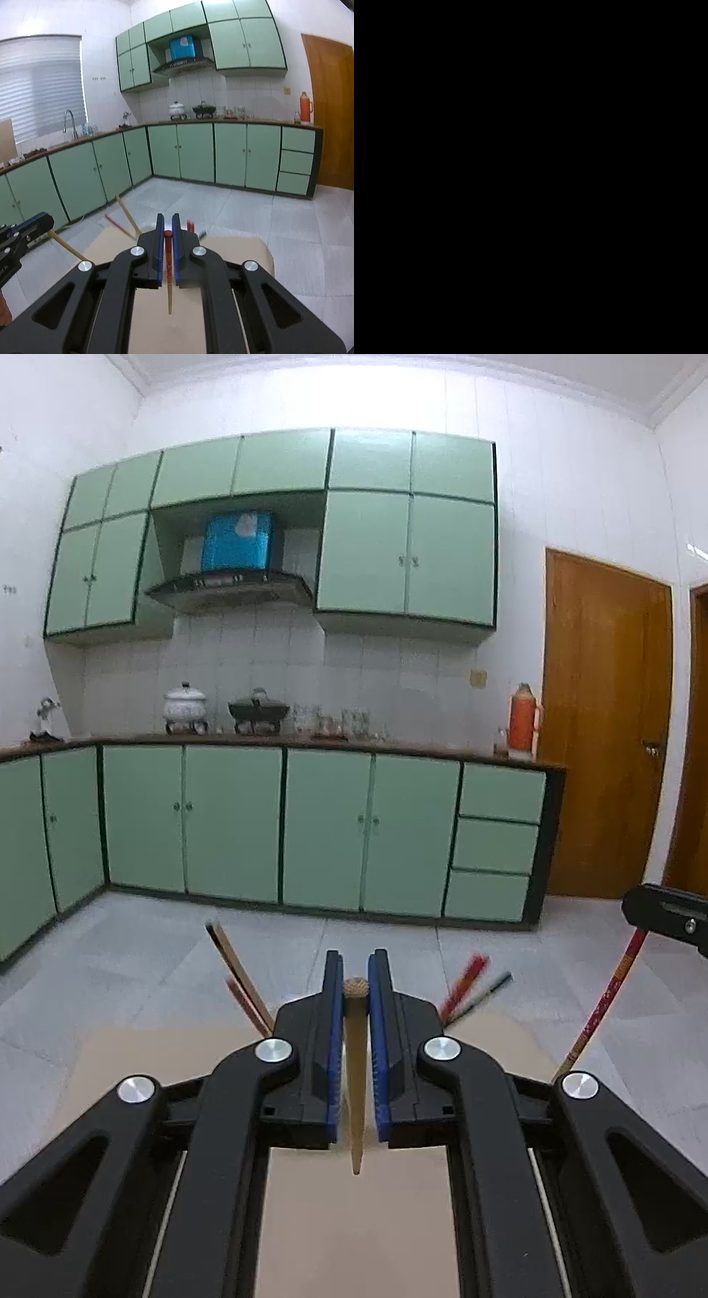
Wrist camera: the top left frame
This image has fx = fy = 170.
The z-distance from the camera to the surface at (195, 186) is two hundred six centimetres.
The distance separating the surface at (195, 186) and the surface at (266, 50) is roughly one hundred eighty-one centimetres.
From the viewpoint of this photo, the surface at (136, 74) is two hundred two centimetres away.
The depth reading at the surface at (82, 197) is one hundred forty-six centimetres.
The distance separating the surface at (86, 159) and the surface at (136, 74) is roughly one hundred forty-five centimetres.
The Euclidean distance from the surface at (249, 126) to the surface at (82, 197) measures one hundred eighty-two centimetres.
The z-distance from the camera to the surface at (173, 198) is one hundred eighty-one centimetres.
